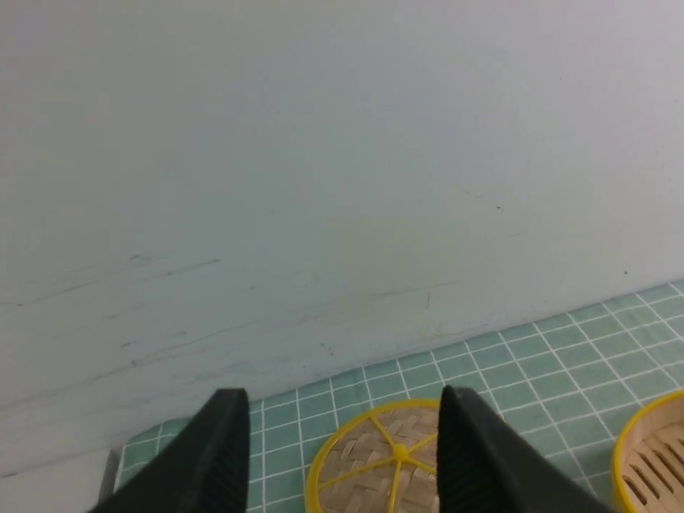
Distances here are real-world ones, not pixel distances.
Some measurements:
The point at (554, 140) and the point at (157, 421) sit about 64.7 cm from each other.
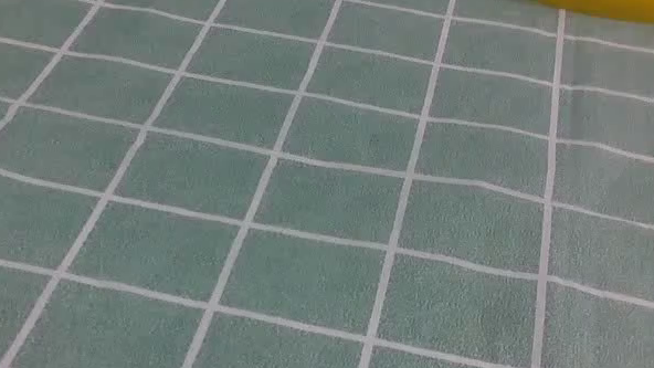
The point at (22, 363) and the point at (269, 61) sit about 17.7 cm from each other.
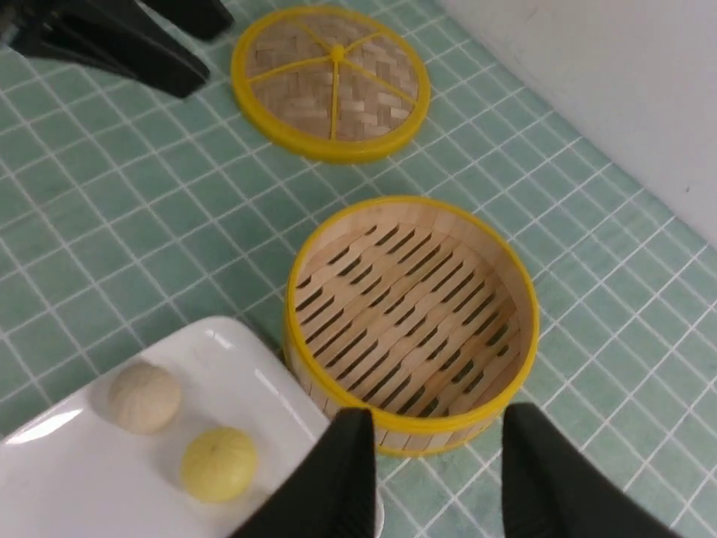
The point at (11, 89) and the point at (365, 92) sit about 36.2 cm from each other.
